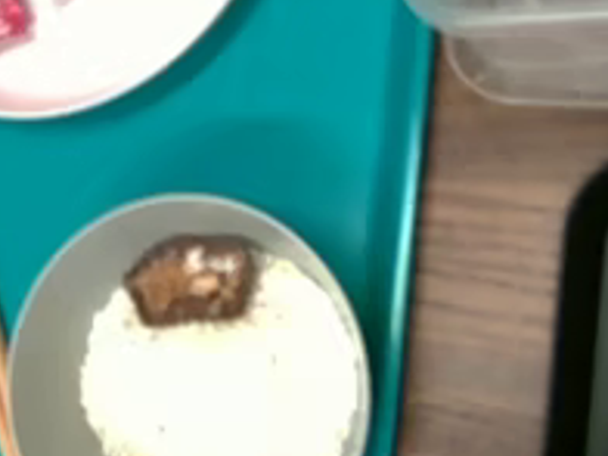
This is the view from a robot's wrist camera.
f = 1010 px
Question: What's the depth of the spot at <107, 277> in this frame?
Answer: 34.2 centimeters

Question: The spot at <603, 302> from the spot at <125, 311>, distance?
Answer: 15.4 centimeters

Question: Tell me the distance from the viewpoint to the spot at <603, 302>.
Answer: 32.0 centimeters

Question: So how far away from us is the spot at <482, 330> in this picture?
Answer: 33.2 centimeters

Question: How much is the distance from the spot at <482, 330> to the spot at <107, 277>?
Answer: 12.5 centimeters

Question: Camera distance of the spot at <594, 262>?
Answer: 32.1 centimeters

